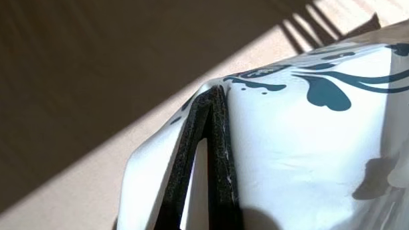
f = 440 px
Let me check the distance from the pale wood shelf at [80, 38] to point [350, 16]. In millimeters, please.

~179 millimeters

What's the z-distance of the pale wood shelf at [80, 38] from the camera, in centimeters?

~25.9 centimeters

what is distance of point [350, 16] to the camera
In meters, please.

~0.297 meters

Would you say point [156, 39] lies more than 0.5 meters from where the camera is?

no

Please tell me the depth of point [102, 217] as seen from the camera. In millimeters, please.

~218 millimeters

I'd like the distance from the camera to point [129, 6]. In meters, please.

~0.273 meters

